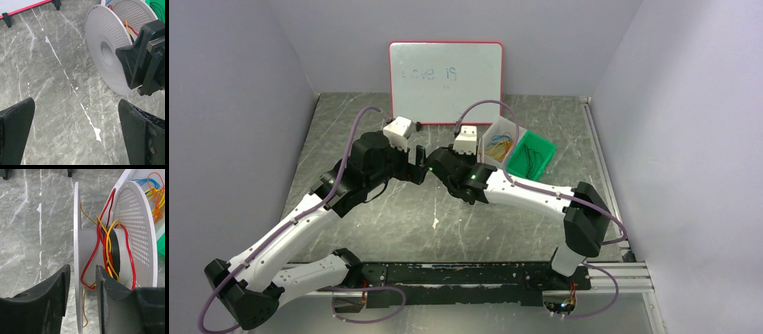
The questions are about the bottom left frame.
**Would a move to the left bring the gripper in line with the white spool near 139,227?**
No

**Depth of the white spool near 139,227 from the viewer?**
Approximately 5.8 inches

